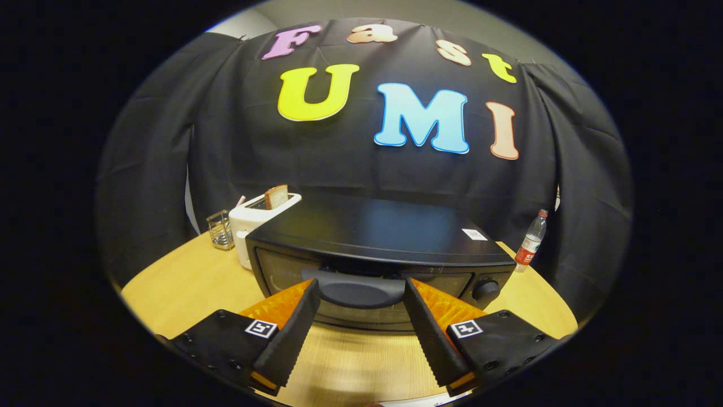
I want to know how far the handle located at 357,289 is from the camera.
Around 134 mm
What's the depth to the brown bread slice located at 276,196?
Around 407 mm
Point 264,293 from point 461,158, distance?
Around 744 mm
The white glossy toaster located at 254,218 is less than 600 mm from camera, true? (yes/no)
Yes
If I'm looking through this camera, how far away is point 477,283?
Around 165 mm
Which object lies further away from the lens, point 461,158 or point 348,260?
Point 461,158
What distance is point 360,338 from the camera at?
Around 222 mm
